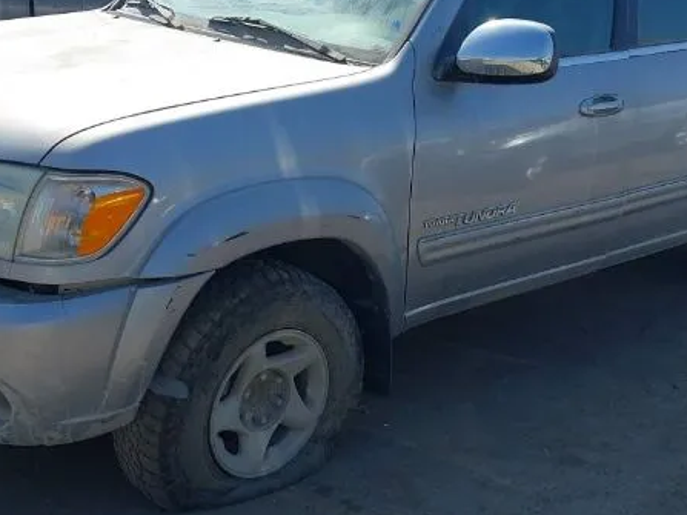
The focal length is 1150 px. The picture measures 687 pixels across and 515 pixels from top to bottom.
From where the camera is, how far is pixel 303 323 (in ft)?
11.1

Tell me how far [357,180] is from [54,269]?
0.98 meters

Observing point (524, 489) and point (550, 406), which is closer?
point (524, 489)

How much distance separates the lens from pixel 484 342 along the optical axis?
5.00 meters

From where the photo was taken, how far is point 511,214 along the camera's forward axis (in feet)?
13.0

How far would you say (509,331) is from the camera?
16.9 feet

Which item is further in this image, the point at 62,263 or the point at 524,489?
the point at 524,489

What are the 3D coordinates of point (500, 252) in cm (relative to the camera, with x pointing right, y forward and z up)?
(55, 403, 2)

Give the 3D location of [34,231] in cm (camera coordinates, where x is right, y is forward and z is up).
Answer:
(-77, 286, 7)

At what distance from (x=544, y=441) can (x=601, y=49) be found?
1.47 meters

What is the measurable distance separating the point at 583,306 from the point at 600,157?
1484 millimetres

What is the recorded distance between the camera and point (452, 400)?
4.37m

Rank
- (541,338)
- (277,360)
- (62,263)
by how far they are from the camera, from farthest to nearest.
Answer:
(541,338)
(277,360)
(62,263)

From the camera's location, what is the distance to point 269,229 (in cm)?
316

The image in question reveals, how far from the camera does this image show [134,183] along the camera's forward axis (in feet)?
9.52

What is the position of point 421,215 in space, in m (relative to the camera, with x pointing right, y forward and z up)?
(0.25, 3.67, 0.13)

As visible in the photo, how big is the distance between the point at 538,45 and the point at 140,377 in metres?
1.61

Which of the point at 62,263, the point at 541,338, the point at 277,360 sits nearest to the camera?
the point at 62,263

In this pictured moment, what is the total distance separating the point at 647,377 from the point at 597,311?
31.4 inches

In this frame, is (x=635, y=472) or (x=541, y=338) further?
(x=541, y=338)

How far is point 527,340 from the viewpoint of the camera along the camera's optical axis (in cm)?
506

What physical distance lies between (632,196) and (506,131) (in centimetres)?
88

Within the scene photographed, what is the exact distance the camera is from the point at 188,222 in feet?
9.82
